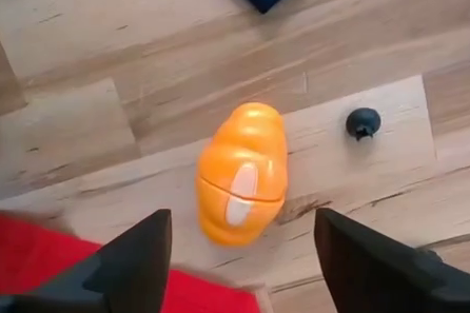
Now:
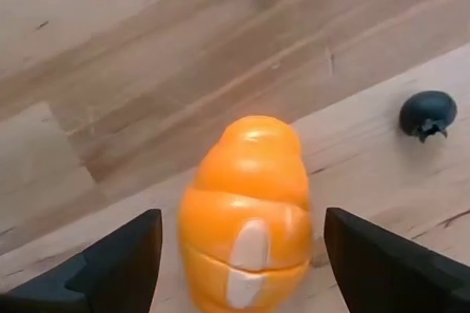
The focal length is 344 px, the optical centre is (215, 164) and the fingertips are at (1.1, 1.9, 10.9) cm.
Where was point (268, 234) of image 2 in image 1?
[257, 174]
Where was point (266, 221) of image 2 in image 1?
[256, 166]
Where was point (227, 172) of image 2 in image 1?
[233, 134]
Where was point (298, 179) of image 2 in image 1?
[279, 144]
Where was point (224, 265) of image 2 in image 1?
[227, 193]
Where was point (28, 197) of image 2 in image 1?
[85, 143]
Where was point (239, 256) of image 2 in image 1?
[237, 186]
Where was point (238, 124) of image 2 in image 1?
[243, 106]
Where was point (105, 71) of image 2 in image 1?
[158, 63]
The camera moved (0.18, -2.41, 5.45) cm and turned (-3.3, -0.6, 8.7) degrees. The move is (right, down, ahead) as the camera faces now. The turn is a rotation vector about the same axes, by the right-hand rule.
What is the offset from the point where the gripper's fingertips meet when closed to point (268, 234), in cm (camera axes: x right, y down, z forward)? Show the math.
Match in image 1: (257, 174)
Lens distortion: small
Corrected for the turn = (257, 174) rotated by (3.3, 0.6, -8.7) degrees = (260, 148)
Disparity in y = 148 - 234 = -86 px
Pixels from centre = 148 - 164 = -16 px
Depth = (focal length × move down - pixels from centre × move ahead) / disparity = (344 × (-2.41) - (-16) × 5.45) / (-86) = (-829.04 - (-87.2)) / (-86) = -741.84 / (-86) = 8.6 cm
Right of the camera = (x - centre x) × depth / focal length = (268 - 215) × 8.6 / 344 = 1.3 cm
Down from the camera = (y - centre y) × depth / focal length = (234 - 164) × 8.6 / 344 = 1.8 cm
Offset = (right, down, depth) - fingertips = (1.3, 1.8, 8.6) - (1.1, 1.9, 10.9) = (0.2, -0.1, -2.3) cm
Would the fingertips close on that exact spot? yes
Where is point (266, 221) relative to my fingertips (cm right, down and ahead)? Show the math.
Match in image 1: (256, 166)
Lens distortion: small
Corrected for the turn = (256, 166) rotated by (3.3, 0.6, -8.7) degrees = (258, 140)
Disparity in y = 140 - 221 = -81 px
Pixels from centre = 140 - 164 = -24 px
Depth = (focal length × move down - pixels from centre × move ahead) / disparity = (344 × (-2.41) - (-24) × 5.45) / (-81) = (-829.04 - (-130.8)) / (-81) = -698.24 / (-81) = 8.6 cm
Right of the camera = (x - centre x) × depth / focal length = (266 - 215) × 8.6 / 344 = 1.3 cm
Down from the camera = (y - centre y) × depth / focal length = (221 - 164) × 8.6 / 344 = 1.4 cm
Offset = (right, down, depth) - fingertips = (1.3, 1.4, 8.6) - (1.1, 1.9, 10.9) = (0.2, -0.5, -2.3) cm
Would the fingertips close on that exact spot? maybe
